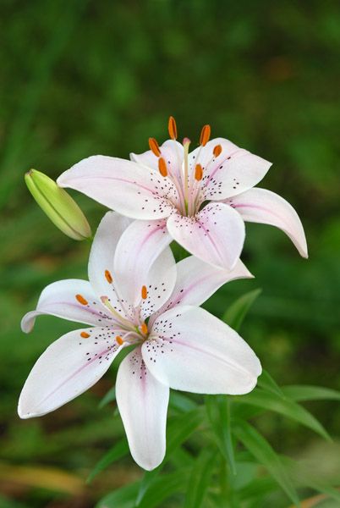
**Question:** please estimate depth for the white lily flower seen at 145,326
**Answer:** That's 69cm.

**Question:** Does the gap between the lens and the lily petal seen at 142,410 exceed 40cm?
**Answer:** yes

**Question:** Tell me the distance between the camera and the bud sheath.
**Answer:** About 70cm.

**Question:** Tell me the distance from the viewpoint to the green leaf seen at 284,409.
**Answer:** That's 72cm.

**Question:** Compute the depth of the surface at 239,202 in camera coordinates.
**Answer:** The depth is 70cm.

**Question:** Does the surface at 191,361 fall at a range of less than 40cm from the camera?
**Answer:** no

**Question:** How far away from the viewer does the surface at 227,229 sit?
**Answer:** Close to 67cm.

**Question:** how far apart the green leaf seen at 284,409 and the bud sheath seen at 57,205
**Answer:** Looks like 20cm.

